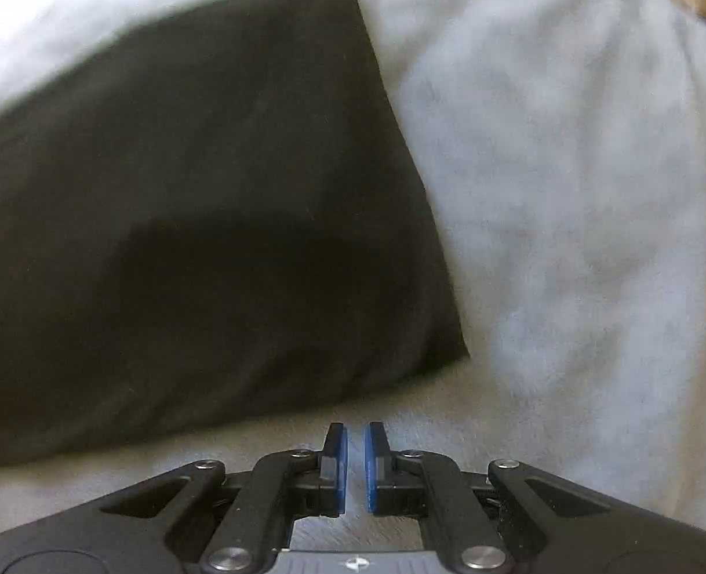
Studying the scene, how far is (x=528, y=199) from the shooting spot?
203 millimetres

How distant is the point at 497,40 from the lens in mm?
238

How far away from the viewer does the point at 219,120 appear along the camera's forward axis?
23.0 cm

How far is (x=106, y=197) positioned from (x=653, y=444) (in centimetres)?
32.5

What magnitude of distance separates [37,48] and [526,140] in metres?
0.476

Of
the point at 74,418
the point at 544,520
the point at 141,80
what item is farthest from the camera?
the point at 141,80

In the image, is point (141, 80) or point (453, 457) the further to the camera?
point (141, 80)

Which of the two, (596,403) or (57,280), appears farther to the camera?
(57,280)

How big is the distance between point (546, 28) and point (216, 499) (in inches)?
12.54

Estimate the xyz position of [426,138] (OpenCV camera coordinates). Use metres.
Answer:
(0.039, -0.079, 0.219)

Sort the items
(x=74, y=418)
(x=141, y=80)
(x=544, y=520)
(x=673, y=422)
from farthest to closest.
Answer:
(x=141, y=80), (x=74, y=418), (x=673, y=422), (x=544, y=520)

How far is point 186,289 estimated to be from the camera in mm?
203

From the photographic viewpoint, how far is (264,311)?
196mm

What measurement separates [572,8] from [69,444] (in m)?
0.437

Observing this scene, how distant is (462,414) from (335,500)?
0.104m

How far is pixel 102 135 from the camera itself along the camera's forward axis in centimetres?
24.3

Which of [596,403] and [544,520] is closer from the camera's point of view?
[544,520]

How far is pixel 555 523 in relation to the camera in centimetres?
6.0

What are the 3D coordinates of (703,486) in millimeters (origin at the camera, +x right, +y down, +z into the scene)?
(179, 95, 149)

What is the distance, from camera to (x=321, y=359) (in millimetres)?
188

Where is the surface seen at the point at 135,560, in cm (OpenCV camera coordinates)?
(-3.3, 4.0, 4.9)

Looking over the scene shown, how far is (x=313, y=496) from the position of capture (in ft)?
0.284

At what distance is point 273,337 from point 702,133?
296 mm
